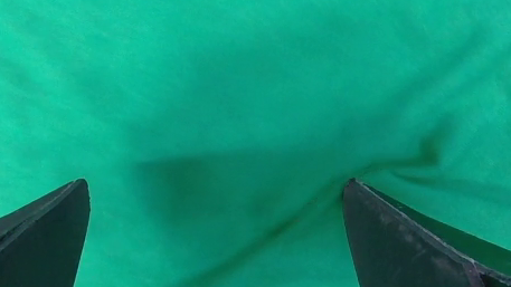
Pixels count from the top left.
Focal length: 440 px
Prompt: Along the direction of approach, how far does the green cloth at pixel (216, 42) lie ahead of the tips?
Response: 0.046 meters

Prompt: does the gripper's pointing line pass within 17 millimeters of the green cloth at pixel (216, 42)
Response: No

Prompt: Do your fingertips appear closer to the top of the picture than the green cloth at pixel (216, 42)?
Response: No

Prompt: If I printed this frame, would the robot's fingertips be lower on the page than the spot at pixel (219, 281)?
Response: No

